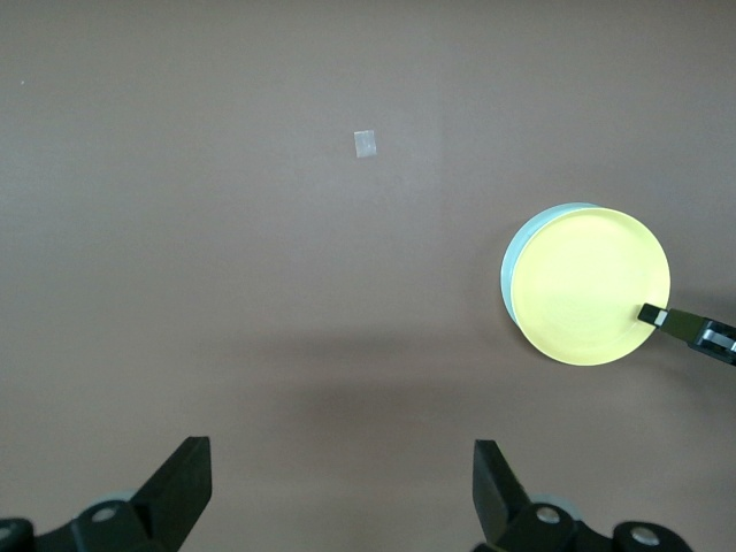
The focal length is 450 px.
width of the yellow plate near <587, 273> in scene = 15.8 cm.
